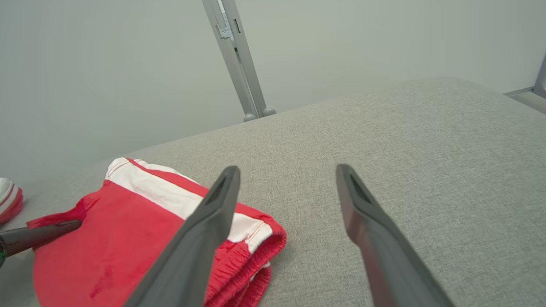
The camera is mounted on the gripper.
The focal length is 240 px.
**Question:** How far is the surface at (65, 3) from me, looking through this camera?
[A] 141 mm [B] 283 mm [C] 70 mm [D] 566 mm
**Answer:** D

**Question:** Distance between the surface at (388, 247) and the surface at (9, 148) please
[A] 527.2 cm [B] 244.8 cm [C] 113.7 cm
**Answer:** C

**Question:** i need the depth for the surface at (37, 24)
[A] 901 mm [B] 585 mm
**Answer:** B

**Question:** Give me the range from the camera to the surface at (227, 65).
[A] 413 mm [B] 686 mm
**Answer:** B

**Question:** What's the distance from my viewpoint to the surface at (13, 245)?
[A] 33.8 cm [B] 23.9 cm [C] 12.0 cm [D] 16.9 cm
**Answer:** B

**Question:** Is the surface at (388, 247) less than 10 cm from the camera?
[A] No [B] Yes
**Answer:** B

